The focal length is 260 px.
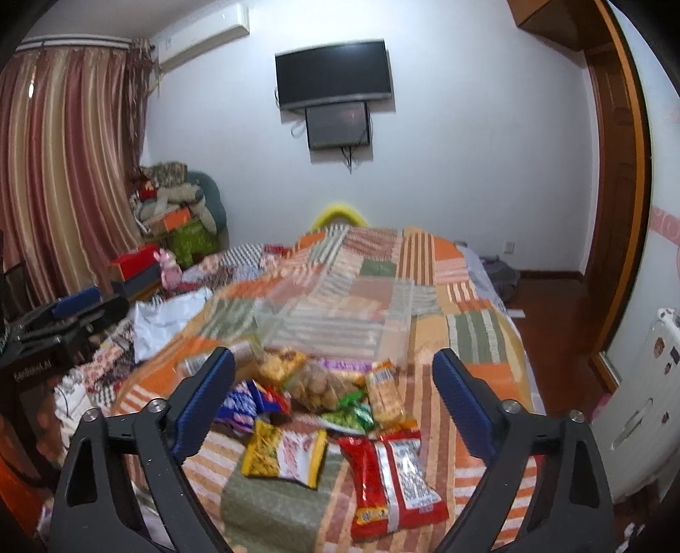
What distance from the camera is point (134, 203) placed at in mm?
1579

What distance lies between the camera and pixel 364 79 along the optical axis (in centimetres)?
123.2

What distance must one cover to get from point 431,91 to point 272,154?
44.97 inches

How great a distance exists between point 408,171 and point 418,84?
2.004ft

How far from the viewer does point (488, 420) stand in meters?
0.06

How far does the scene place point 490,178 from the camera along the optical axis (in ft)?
4.66

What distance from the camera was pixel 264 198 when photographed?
1767 mm

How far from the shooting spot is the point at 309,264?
794 mm

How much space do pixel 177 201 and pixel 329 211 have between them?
3.652ft

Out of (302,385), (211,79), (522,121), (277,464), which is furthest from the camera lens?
(211,79)

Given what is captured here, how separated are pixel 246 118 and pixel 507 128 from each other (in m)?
1.79

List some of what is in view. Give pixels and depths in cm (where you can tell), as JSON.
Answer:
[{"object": "clear plastic bin", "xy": [340, 319]}, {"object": "yellow packet", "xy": [284, 457], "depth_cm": 21.9}, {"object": "red packet", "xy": [390, 476], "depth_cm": 18.9}]

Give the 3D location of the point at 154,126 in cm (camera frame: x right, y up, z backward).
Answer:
(-153.8, 134.9, -158.8)

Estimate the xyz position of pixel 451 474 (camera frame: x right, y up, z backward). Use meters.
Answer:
(0.124, -0.200, -0.199)

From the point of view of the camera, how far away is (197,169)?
1.73 m

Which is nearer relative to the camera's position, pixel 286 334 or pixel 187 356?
pixel 286 334

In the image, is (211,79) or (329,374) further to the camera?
(211,79)

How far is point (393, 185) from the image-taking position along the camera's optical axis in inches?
62.40
